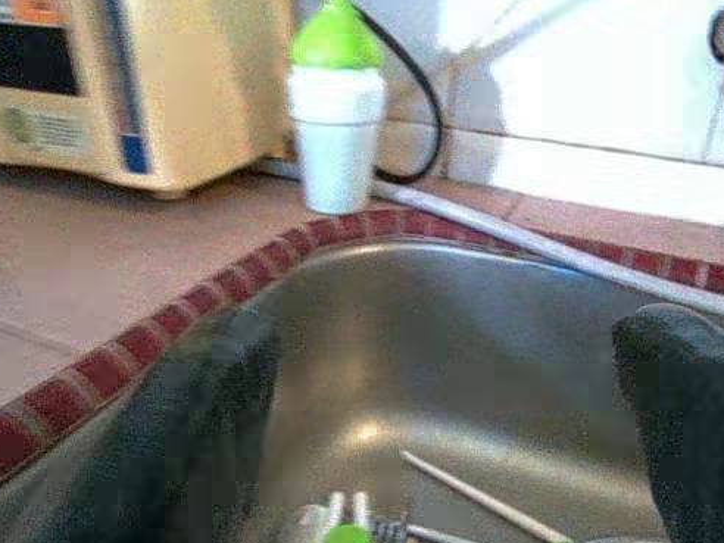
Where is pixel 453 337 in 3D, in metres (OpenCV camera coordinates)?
(0.053, 0.038, 0.338)

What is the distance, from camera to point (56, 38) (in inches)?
11.77

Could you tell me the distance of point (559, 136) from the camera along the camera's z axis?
37.1cm

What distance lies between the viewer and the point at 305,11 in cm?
40.6

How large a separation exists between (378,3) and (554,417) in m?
0.282

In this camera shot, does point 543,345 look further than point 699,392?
Yes

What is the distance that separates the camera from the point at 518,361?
1.082 ft

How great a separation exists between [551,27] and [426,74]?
0.083m

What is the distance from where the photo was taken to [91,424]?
0.206 metres

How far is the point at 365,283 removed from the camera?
0.331 m

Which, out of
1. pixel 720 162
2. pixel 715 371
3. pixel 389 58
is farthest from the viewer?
pixel 389 58

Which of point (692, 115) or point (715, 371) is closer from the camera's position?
point (715, 371)

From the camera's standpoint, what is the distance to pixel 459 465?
1.119ft

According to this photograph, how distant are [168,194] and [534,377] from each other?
23.6 centimetres

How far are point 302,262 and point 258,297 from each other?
0.039 m

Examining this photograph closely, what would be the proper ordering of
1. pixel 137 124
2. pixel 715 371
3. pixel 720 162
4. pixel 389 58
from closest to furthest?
pixel 715 371 < pixel 137 124 < pixel 720 162 < pixel 389 58

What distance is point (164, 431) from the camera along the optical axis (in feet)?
0.207

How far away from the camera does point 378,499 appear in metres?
0.328

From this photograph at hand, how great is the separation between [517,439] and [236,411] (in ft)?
0.981

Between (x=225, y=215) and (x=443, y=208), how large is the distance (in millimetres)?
124

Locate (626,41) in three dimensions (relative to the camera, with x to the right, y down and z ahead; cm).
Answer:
(15.4, -13.4, 33.8)

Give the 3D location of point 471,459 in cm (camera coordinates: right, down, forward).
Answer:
(6.4, 11.1, 34.2)

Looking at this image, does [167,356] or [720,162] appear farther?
[720,162]
